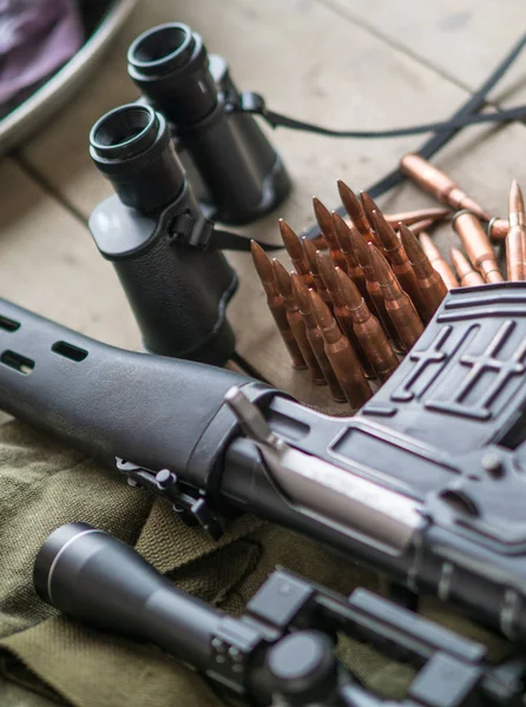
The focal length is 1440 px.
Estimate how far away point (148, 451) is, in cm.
70.9
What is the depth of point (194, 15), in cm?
102.3
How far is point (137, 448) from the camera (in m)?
0.714
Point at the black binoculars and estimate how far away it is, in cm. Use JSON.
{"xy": [179, 198], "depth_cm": 78.4}
